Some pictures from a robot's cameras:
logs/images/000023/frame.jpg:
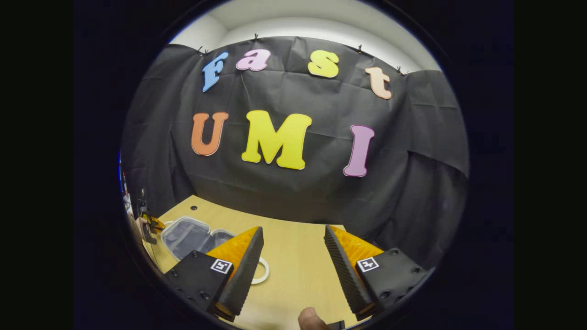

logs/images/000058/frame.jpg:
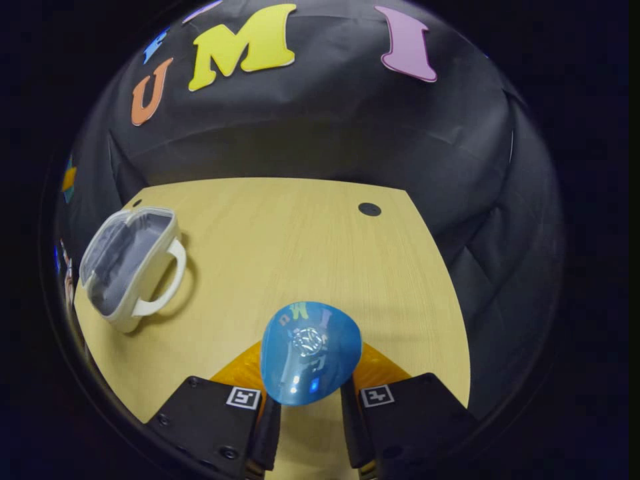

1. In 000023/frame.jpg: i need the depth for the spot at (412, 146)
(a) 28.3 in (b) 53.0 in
a
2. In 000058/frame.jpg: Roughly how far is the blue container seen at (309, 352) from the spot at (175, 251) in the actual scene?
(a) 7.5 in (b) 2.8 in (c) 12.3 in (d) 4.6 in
c
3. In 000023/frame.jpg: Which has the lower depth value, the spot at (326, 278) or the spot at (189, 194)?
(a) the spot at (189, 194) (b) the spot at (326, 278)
b
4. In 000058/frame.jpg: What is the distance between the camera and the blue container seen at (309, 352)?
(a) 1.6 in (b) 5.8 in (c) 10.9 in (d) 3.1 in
d
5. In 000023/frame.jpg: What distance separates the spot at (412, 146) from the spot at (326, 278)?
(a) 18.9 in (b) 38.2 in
b
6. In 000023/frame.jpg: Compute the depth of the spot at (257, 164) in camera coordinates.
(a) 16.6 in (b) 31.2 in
b
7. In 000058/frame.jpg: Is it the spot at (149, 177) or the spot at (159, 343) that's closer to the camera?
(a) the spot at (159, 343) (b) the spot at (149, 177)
a
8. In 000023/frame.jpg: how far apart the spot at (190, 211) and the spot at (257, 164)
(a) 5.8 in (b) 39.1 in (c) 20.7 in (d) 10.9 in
c
